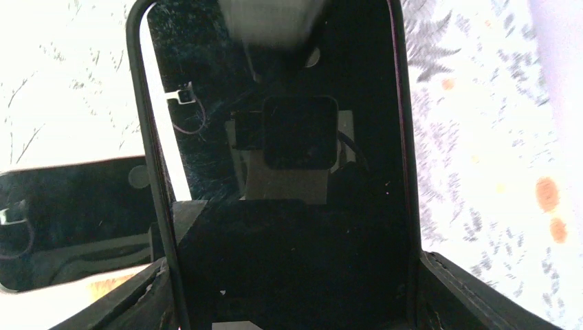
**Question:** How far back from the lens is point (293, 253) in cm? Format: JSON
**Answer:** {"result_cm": 8.9}

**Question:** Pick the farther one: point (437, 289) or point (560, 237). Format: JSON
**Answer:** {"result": "point (560, 237)"}

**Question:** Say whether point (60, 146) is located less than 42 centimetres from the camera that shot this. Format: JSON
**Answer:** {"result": true}

